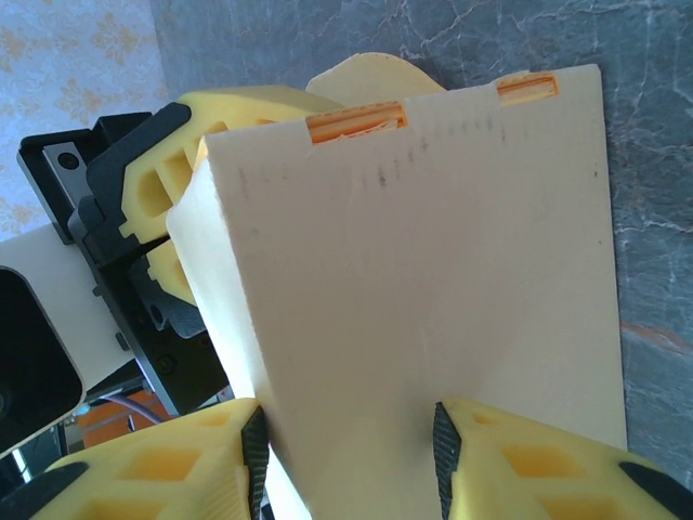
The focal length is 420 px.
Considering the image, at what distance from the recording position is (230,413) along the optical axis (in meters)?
0.081

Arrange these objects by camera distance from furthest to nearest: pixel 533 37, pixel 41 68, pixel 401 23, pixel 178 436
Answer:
pixel 41 68, pixel 401 23, pixel 533 37, pixel 178 436

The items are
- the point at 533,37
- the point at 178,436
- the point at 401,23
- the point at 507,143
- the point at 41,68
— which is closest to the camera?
the point at 178,436

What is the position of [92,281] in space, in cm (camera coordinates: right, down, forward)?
(-8.9, 0.8, 14.5)

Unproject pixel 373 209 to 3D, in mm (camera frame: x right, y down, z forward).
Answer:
(4, -9, 86)

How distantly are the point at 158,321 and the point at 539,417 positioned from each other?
116mm

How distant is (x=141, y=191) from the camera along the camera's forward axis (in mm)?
114

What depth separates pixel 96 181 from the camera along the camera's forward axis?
0.385 feet

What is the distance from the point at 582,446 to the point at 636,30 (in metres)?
0.095

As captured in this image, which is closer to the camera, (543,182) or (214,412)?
(214,412)

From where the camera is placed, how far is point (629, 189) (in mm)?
110

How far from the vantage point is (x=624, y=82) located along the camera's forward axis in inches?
4.10

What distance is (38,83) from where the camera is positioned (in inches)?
20.20

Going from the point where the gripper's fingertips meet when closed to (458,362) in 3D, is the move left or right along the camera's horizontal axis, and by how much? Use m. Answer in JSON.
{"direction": "right", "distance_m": 0.025}

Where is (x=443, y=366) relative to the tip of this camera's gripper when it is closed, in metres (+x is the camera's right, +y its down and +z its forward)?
(0.021, -0.009, 0.006)

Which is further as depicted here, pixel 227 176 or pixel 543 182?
pixel 543 182

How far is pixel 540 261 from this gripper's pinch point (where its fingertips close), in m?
0.062

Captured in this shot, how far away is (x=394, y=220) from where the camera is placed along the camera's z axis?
0.088 meters

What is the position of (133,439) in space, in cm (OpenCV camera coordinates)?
(-3.6, 3.1, 7.0)

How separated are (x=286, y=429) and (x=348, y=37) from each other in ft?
0.565

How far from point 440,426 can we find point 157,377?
0.292ft

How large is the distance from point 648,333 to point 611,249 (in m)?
0.026

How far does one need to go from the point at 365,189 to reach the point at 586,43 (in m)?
0.076

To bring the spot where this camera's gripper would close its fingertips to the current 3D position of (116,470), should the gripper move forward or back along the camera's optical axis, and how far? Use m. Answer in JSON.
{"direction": "back", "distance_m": 0.032}

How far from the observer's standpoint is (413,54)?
16.1 centimetres

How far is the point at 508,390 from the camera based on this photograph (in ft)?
0.363

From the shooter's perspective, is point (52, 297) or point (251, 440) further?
point (52, 297)
